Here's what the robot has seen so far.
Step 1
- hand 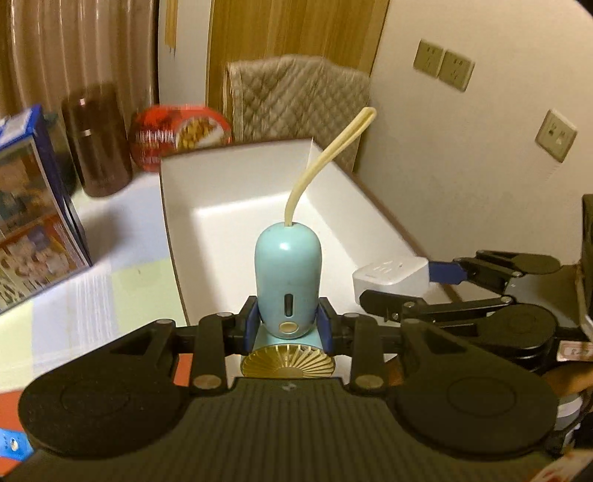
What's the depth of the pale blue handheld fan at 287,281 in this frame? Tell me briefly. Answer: About 4.5 inches.
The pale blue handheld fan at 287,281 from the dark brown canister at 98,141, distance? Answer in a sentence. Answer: That's roughly 17.1 inches.
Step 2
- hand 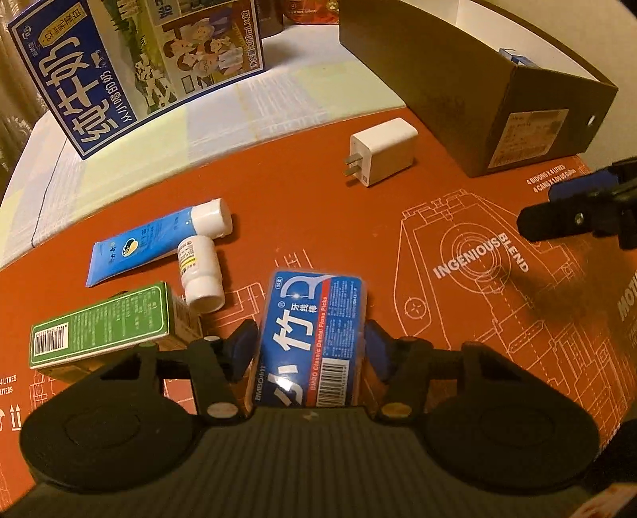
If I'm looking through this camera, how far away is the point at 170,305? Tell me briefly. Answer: Approximately 5.4 inches.
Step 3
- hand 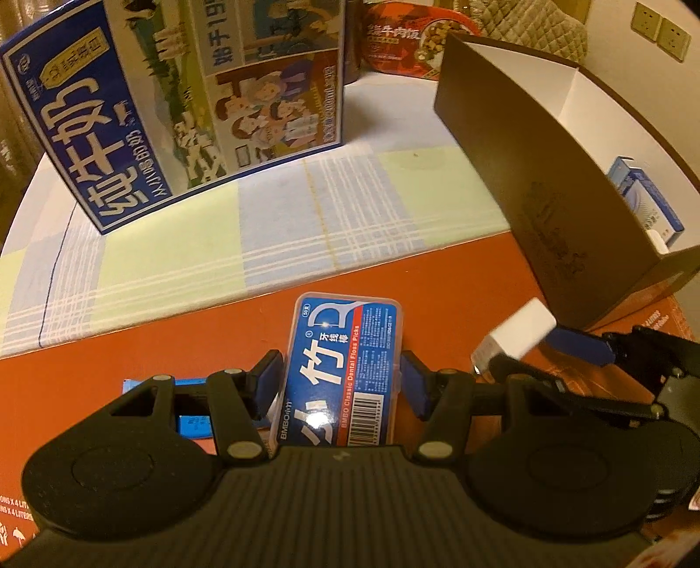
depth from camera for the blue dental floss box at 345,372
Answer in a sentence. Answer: Its depth is about 5.4 inches.
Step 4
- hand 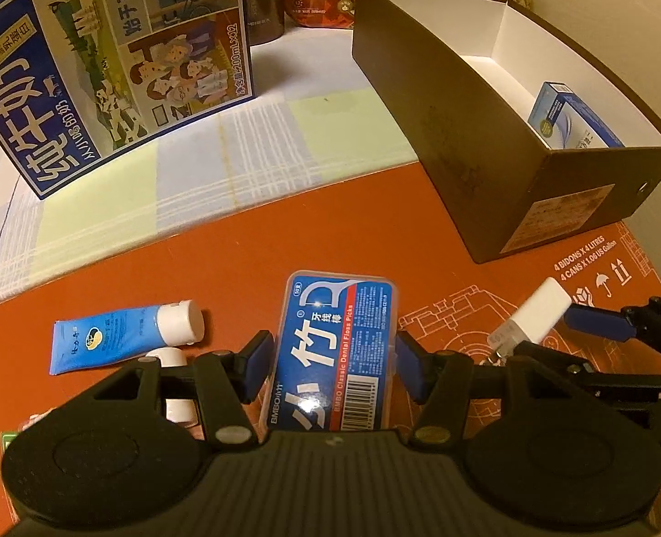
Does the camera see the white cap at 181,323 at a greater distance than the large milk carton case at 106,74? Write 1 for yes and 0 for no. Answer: 0
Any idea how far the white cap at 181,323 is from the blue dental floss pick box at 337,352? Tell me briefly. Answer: Roughly 4.2 inches in a straight line.
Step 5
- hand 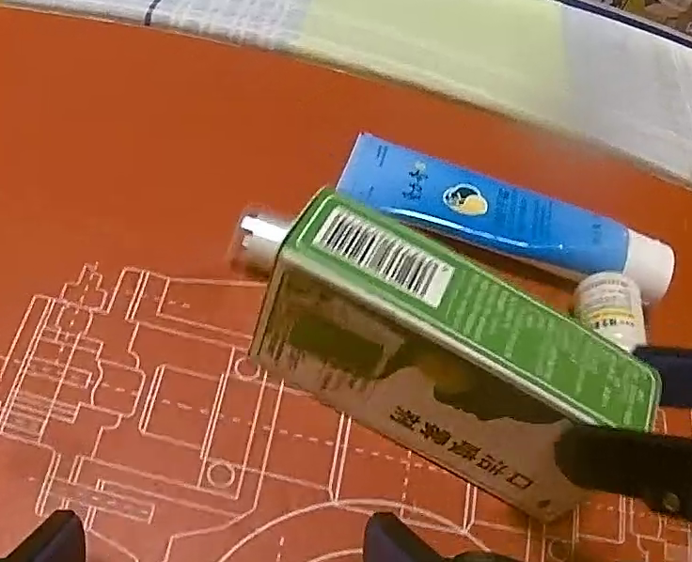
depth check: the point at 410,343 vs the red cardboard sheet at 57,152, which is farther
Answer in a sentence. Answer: The red cardboard sheet at 57,152 is further.
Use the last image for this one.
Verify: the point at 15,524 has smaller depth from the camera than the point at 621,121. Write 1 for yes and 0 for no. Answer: 1
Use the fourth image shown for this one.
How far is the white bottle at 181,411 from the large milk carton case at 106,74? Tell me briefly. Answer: Best guess: 11.2 inches.
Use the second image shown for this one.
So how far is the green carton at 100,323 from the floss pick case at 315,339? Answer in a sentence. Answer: It's about 4.5 inches.
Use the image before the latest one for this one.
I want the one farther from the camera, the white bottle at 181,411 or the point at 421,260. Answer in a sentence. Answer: The point at 421,260 is the farther one.
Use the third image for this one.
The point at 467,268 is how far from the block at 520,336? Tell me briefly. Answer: Just about 3.7 inches.
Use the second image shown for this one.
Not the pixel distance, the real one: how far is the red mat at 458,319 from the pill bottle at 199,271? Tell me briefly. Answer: Straight line: 6.6 inches.
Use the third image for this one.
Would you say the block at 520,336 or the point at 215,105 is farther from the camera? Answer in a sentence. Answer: The point at 215,105 sits farther back.
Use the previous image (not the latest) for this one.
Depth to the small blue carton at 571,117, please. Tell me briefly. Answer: Somewhere near 10.6 inches.
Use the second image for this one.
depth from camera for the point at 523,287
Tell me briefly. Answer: About 7.1 inches from the camera.
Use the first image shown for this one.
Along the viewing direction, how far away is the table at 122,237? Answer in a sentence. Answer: The depth is 14.7 inches.
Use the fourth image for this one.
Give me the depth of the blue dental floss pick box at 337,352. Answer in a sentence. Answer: The camera is 5.5 inches from the blue dental floss pick box at 337,352.
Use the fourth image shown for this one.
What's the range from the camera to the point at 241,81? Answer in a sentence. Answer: The camera is 12.4 inches from the point at 241,81.
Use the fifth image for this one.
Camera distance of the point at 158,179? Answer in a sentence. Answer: The camera is 10.2 inches from the point at 158,179.
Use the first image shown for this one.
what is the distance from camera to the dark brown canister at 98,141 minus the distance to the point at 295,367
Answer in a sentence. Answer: The dark brown canister at 98,141 is farther by 9.5 inches.
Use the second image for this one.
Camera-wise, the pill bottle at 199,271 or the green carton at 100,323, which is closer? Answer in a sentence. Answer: The nearer one is the green carton.
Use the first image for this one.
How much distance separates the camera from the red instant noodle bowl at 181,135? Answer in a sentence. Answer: I'd estimate 17.9 inches.
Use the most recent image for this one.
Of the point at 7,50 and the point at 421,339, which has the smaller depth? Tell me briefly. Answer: Should be the point at 421,339.
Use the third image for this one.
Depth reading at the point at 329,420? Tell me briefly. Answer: Somewhere near 5.0 inches.
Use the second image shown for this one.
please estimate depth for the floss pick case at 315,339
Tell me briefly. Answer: Maybe 5.4 inches.
